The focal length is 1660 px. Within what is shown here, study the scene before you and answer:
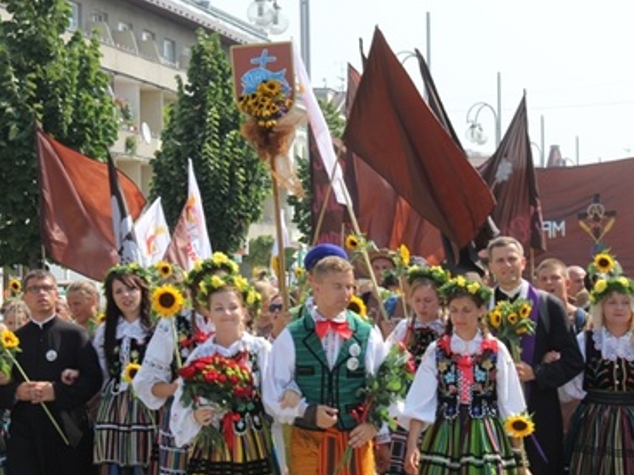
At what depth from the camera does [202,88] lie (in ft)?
117

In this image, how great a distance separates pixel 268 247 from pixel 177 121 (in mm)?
21582

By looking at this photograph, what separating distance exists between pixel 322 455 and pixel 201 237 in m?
7.08

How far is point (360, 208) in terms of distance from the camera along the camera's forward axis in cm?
1703

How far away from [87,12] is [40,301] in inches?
1620

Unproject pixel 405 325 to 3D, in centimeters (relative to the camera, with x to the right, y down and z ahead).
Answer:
(52, 52, 991)

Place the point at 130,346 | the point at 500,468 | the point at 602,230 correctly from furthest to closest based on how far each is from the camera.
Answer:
the point at 602,230
the point at 130,346
the point at 500,468

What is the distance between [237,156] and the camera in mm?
36217

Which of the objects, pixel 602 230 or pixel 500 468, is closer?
pixel 500 468

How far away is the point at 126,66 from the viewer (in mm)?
52254

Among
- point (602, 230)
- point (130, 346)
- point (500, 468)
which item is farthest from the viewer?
point (602, 230)

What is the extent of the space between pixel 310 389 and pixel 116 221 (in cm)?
656

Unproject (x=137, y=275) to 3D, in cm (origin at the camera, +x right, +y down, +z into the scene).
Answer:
(-109, 23, 1002)

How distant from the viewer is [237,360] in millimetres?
8303

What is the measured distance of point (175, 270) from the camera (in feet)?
34.8

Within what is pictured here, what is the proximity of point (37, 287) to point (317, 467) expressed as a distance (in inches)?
93.3

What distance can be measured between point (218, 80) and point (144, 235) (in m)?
21.3

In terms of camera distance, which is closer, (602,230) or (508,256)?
(508,256)

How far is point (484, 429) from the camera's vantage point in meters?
8.19

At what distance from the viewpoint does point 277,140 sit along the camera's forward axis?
1120 centimetres

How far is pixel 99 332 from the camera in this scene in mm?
10067

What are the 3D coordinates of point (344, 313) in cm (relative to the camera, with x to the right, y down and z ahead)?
(14, 39, 842)

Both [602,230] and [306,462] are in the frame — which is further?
[602,230]
